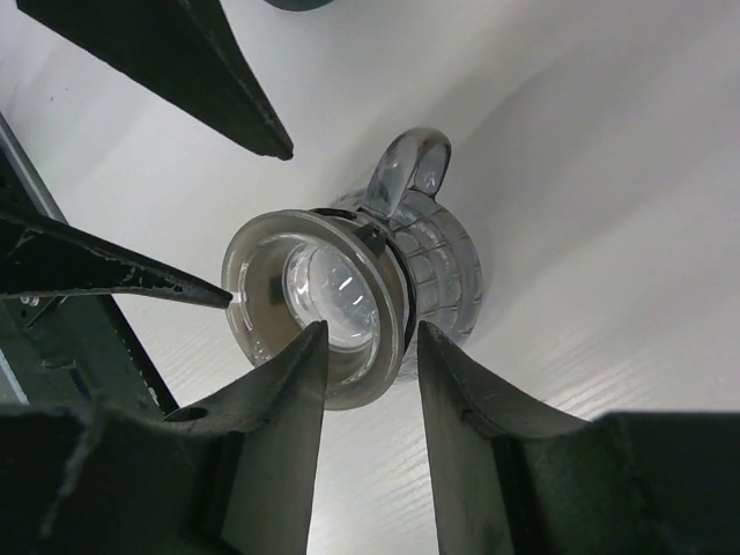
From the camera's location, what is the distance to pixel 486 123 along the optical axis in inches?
9.61

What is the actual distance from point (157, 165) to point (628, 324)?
314 millimetres

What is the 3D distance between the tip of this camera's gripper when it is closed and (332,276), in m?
0.049

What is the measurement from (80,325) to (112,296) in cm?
3.9

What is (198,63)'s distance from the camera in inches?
4.53

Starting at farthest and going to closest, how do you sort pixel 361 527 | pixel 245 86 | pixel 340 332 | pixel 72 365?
1. pixel 72 365
2. pixel 361 527
3. pixel 340 332
4. pixel 245 86

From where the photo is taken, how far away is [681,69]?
0.214m

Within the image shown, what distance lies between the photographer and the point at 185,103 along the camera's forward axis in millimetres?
136

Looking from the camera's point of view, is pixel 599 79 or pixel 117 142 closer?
pixel 599 79

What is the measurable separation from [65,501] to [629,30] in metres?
0.276

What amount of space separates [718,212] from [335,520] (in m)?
0.279

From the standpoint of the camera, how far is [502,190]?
24.4cm

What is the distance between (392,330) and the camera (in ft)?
0.557

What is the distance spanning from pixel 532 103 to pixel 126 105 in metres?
0.279

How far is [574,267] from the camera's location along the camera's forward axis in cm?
23.5

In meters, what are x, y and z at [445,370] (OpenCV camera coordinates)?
(0.016, 0.020, 0.100)

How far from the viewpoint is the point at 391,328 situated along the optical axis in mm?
169

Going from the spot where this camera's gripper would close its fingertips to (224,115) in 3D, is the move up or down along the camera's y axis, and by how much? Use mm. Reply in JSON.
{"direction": "up", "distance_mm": 67}

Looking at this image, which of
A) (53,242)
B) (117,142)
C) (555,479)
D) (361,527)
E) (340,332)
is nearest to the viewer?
(555,479)

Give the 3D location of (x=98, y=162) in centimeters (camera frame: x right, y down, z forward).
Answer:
(-20.8, -8.9, 33.7)

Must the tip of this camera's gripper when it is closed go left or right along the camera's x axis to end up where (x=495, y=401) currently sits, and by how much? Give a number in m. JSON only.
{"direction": "right", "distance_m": 0.023}

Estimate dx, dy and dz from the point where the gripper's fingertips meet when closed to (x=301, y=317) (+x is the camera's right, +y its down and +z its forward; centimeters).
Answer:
(-3.2, 0.0, 5.2)

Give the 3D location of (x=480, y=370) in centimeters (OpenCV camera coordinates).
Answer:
(2.3, 2.0, 10.1)

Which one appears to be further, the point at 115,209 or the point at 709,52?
the point at 115,209

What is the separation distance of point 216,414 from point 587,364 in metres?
0.213

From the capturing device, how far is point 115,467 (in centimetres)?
3.4
